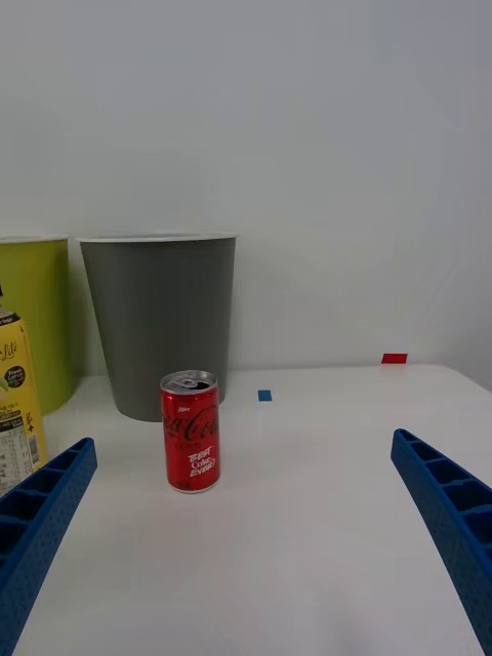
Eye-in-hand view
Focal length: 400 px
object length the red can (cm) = 11.3
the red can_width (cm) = 5.0
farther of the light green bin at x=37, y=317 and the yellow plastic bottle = light green bin
